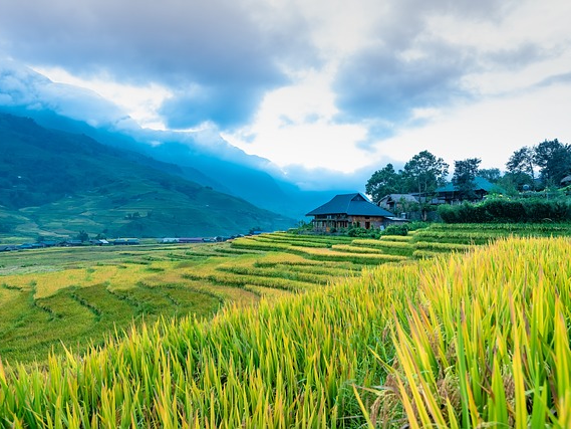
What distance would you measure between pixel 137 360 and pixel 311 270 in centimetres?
1636

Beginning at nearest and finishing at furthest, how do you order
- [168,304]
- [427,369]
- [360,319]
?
[427,369], [360,319], [168,304]

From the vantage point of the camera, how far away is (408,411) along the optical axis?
0.91 meters

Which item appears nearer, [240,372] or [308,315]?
[240,372]

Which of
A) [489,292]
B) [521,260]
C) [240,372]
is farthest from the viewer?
[521,260]

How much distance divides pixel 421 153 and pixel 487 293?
74294mm

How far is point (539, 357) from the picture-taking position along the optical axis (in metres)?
1.28

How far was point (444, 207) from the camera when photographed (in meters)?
29.7

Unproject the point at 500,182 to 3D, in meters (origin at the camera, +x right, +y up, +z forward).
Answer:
(34.25, 5.08, 51.22)

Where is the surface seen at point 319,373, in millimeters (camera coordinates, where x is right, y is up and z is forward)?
(258, -1194, 2437)

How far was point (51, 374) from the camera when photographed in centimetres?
285

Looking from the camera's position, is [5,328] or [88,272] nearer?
[5,328]

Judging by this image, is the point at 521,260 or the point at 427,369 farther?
the point at 521,260

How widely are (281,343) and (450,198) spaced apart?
57394 millimetres

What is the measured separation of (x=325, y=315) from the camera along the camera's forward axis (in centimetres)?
386

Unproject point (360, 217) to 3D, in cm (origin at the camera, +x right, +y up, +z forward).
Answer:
(1092, -46, 4681)

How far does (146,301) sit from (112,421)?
14.7m

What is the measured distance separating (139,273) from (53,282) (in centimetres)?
513

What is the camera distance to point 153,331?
3.80 meters

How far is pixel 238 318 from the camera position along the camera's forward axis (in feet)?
13.9

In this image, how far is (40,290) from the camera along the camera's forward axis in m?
18.8

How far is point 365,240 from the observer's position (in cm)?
2883

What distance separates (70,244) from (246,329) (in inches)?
3079
